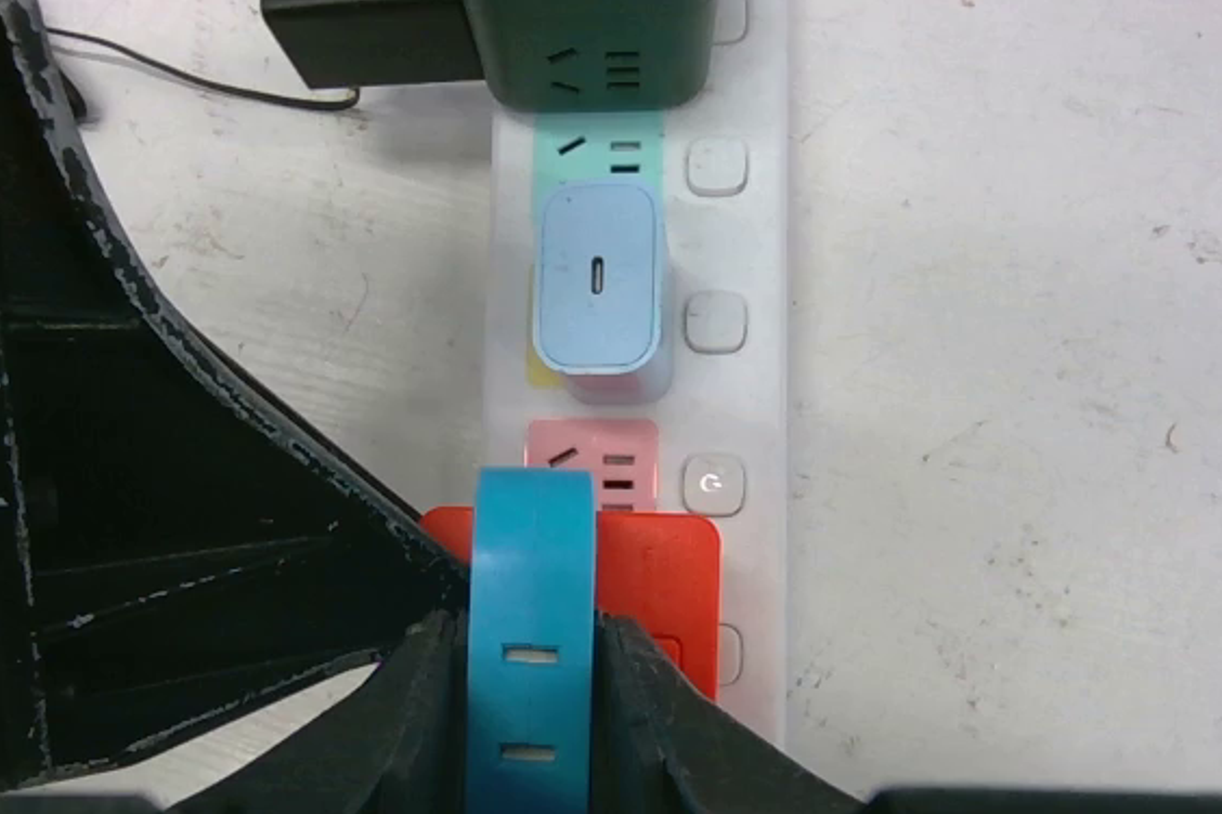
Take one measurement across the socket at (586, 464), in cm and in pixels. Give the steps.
Real span: about 3.2 cm
Edge pixels: (527, 464), (655, 464)
Span in the image = 655 - 527 = 128 px
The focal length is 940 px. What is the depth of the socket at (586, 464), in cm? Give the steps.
Distance from the camera = focal length * real span / span in the image = 940 * 3.2 / 128 = 23.5 cm
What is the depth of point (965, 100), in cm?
26.9
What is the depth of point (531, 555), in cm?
12.2
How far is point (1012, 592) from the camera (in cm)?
25.6
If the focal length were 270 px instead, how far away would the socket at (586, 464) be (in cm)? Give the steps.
Distance from the camera = focal length * real span / span in the image = 270 * 3.2 / 128 = 6.8 cm
